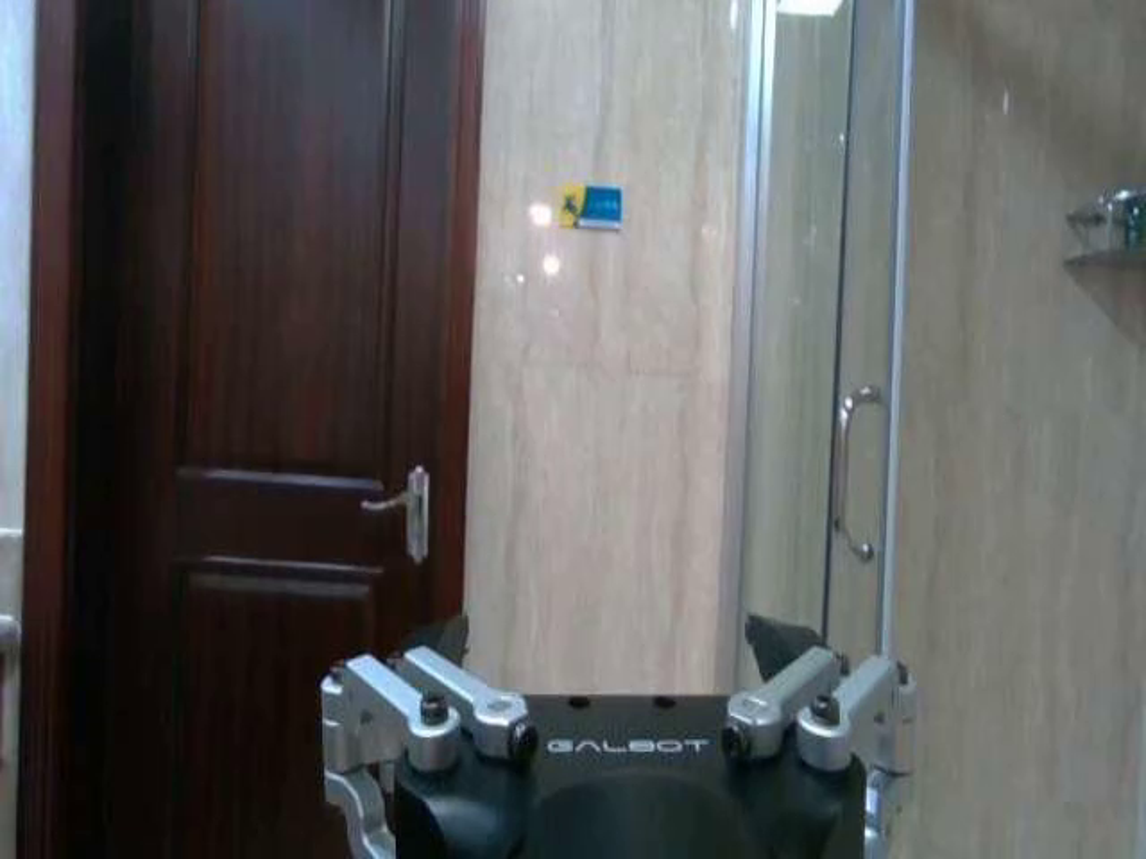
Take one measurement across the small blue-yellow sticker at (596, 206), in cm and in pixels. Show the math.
Actual span ≈ 11.8 cm
Opposite edges: (561, 205), (622, 208)
Span in the image = √((622 − 561)² + (208 − 205)²) = 61 px
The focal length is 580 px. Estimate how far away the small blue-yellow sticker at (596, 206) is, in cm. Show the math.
Depth = focal length × actual span ÷ span in the image = 580 × 11.8 ÷ 61 = 112.2 cm
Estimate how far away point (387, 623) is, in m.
1.205
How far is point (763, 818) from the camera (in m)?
0.115
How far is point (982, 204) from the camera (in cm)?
116.8
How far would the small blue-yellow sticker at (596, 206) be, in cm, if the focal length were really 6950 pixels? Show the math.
Depth = focal length × actual span ÷ span in the image = 6950 × 11.8 ÷ 61 = 1344.4 cm
